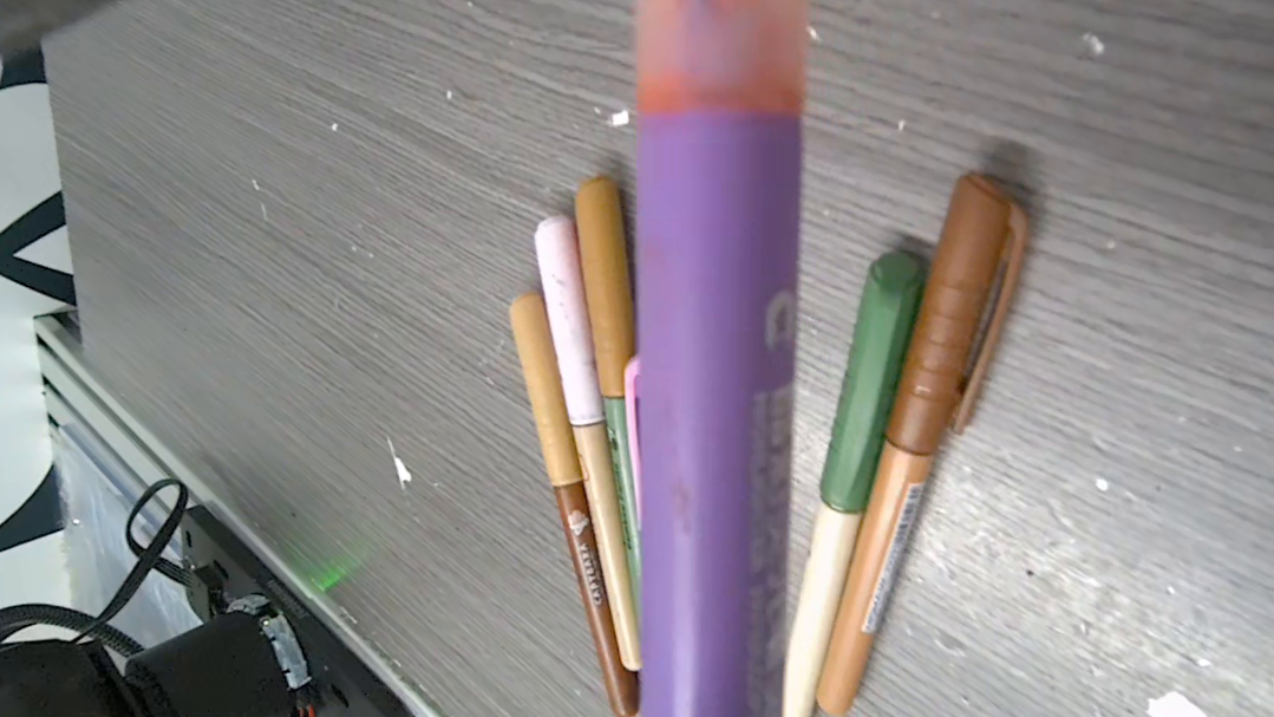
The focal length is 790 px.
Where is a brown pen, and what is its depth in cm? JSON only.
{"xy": [984, 233], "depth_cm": 16.3}
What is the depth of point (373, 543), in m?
0.369
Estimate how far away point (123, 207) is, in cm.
44.3
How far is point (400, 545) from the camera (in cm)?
35.5
